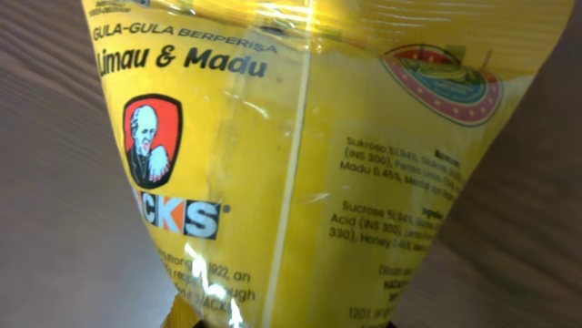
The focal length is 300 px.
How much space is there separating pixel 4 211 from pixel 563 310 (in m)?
0.371

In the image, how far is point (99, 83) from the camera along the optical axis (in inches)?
8.05

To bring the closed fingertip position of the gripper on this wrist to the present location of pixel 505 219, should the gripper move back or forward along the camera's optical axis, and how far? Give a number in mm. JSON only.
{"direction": "forward", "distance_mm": 85}

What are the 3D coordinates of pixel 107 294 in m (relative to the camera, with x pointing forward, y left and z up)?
(0.198, 0.126, -0.088)

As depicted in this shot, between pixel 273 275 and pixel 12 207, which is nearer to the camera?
pixel 273 275

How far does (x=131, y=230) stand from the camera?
7.81 inches

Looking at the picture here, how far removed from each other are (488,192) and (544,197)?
0.107ft

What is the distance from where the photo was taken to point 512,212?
0.180 metres

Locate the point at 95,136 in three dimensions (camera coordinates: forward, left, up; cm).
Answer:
(20.3, 13.7, 2.0)

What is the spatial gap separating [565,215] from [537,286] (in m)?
0.046

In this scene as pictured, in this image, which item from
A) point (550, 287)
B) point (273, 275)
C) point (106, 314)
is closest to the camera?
point (273, 275)

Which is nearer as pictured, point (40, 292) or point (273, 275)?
point (273, 275)

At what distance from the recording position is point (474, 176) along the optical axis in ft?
0.599

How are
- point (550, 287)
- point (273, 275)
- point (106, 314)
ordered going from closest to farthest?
point (273, 275) < point (550, 287) < point (106, 314)

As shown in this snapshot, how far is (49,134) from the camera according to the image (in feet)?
0.677

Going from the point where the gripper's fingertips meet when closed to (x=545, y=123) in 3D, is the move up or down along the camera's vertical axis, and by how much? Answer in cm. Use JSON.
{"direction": "up", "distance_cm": 5.9}

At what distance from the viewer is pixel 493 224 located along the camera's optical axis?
0.180 metres

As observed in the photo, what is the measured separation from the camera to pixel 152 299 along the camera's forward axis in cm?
19.6

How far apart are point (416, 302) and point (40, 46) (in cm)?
31.0

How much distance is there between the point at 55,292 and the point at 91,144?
10.5 centimetres

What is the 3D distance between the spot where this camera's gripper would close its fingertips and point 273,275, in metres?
0.034

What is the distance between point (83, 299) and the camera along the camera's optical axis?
200 millimetres

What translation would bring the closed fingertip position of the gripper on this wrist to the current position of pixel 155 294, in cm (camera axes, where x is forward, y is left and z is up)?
(10.0, 9.1, -5.3)

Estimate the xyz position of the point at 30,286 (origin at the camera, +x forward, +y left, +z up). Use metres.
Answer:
(0.203, 0.183, -0.084)

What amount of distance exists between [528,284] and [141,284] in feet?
0.806

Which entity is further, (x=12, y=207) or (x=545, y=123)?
(x=12, y=207)

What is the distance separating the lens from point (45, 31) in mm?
210
